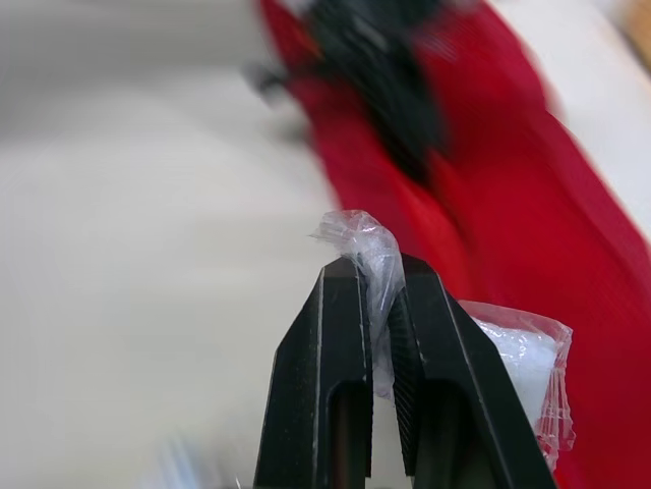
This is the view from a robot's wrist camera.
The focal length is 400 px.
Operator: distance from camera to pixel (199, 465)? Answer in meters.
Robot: 0.123 metres
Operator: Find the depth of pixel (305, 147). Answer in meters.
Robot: 0.191 metres
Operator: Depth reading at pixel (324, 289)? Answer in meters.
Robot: 0.072 metres
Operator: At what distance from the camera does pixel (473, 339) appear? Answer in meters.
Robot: 0.064 metres
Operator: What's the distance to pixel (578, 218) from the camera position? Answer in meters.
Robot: 0.214 metres
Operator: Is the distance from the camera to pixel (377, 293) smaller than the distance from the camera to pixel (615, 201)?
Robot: yes
